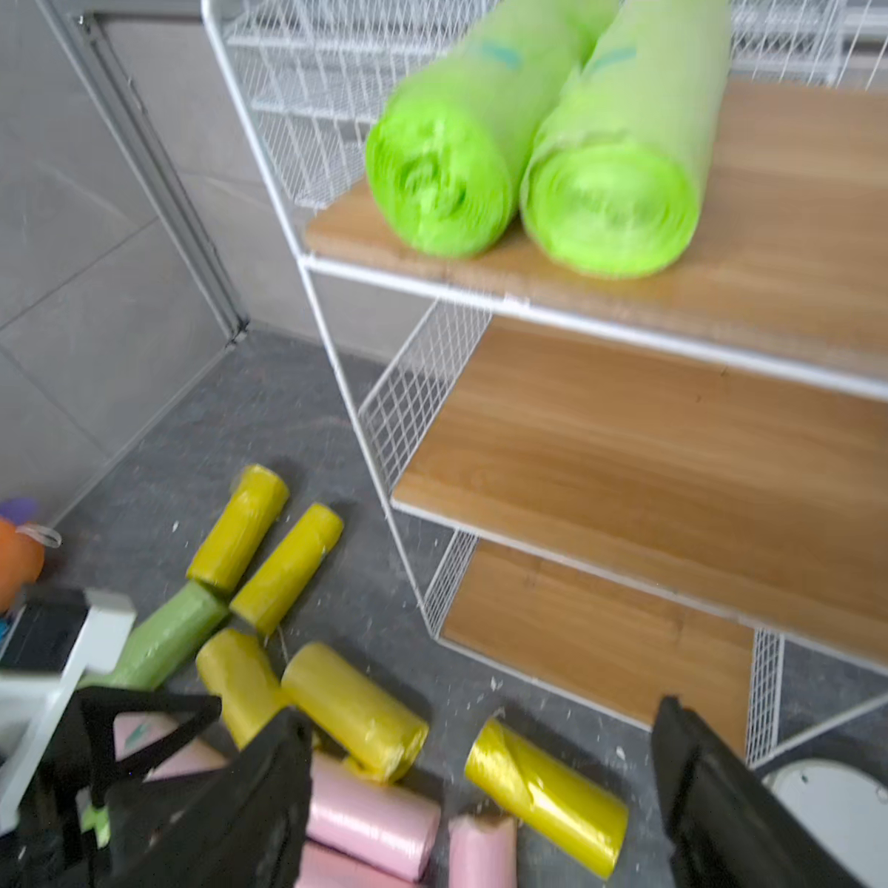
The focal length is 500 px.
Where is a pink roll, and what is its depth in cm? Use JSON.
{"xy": [481, 840], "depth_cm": 37.9}
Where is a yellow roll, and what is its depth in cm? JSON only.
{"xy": [540, 790], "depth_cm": 39.2}
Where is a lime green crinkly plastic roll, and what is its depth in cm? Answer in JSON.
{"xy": [451, 137], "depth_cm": 14.6}
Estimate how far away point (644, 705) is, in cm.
45.3
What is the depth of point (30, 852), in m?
0.218
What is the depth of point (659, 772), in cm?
9.4
